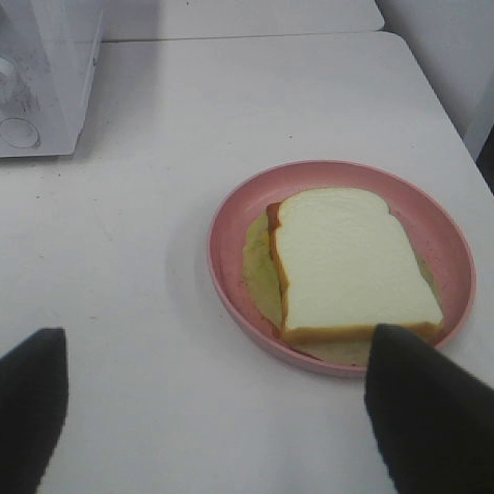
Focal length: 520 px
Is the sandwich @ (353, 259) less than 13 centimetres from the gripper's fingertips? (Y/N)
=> N
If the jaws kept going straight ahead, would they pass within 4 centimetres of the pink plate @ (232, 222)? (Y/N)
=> N
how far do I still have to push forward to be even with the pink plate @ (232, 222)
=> ~32 centimetres
